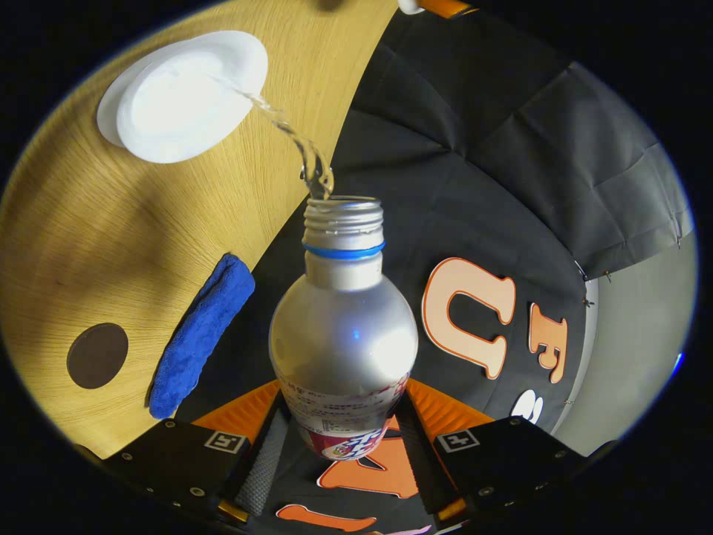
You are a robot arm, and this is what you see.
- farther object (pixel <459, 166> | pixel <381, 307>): pixel <459, 166>
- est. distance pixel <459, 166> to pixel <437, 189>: 11.2 centimeters
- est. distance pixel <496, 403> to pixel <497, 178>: 70.0 centimeters
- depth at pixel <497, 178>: 56.8 centimeters
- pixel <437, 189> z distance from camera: 55.6 centimeters
